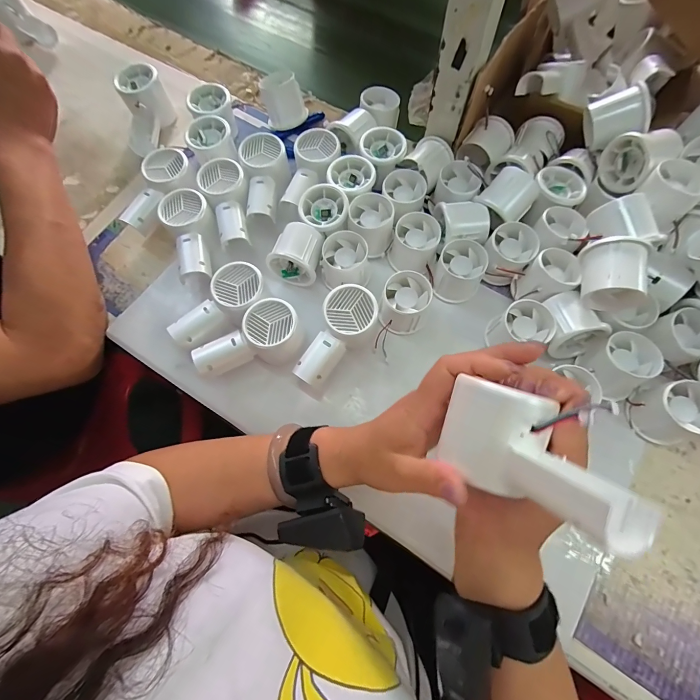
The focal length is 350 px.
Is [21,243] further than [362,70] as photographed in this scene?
No

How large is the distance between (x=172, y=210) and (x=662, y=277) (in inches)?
21.10

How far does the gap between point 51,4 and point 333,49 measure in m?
0.530

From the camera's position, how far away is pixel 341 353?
1.231 ft

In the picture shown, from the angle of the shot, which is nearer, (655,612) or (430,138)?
(655,612)

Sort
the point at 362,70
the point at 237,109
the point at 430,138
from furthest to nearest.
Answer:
the point at 362,70 → the point at 237,109 → the point at 430,138

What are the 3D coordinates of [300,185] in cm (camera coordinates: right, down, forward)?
(-6.1, -20.1, 43.2)

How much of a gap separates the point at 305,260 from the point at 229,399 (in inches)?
7.03

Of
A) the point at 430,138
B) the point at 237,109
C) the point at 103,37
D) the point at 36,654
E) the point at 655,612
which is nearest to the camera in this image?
the point at 36,654

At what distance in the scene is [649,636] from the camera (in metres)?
0.311

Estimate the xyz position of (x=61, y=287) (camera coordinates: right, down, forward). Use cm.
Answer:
(-29.2, -6.3, 35.7)

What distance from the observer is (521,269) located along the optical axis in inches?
15.52

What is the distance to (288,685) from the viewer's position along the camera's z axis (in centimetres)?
19.9

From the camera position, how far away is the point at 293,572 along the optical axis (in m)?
0.259

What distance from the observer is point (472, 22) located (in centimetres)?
32.2

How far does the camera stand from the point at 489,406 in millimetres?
206

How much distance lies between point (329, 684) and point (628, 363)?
0.367m

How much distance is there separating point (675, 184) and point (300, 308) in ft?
1.338

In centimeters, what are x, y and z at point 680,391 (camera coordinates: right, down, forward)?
(31.8, 3.9, 34.0)

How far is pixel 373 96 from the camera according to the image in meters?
0.469

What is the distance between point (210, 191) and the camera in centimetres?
41.9

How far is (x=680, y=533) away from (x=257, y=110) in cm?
72.7

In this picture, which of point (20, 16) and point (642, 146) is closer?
point (642, 146)
